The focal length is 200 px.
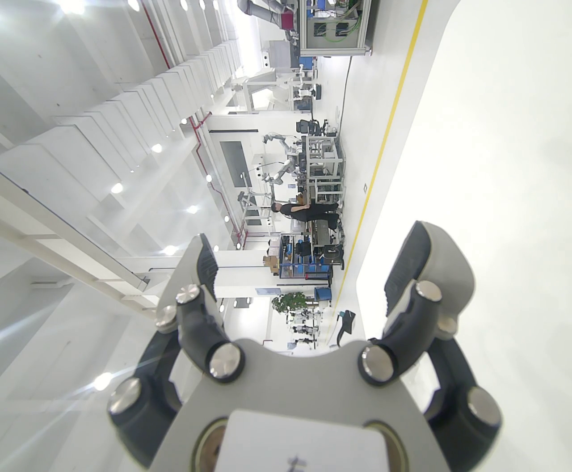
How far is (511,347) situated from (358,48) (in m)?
3.45

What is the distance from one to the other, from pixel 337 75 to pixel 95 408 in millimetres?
8349

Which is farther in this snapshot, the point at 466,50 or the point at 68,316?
the point at 68,316

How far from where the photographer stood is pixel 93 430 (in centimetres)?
375.8

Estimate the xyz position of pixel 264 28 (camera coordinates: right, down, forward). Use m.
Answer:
(-1.085, -5.372, 5.565)

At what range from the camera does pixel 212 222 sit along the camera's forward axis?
662.2 cm

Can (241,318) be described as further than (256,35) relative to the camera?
Yes

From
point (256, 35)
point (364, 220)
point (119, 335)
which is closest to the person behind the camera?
point (364, 220)

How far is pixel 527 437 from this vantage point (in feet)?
0.73

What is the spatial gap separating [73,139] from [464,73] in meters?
4.01

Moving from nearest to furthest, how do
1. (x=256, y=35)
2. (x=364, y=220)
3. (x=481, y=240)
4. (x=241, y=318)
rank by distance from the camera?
(x=481, y=240) < (x=364, y=220) < (x=256, y=35) < (x=241, y=318)

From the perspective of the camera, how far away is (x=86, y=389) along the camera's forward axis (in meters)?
3.75

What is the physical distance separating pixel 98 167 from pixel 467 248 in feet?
13.89

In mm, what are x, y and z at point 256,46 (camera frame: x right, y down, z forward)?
(-1391, -5222, 5960)

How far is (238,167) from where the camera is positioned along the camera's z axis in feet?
22.30

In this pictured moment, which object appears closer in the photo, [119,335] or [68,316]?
[68,316]

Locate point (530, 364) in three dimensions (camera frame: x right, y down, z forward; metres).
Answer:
(0.256, 0.163, 0.223)

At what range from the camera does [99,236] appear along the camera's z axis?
3634 mm

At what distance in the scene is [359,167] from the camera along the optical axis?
3211 mm

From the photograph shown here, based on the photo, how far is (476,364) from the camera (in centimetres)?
29.6

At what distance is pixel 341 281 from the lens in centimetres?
466.5

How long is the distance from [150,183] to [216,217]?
2.70 metres

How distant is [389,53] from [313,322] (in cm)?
683.0
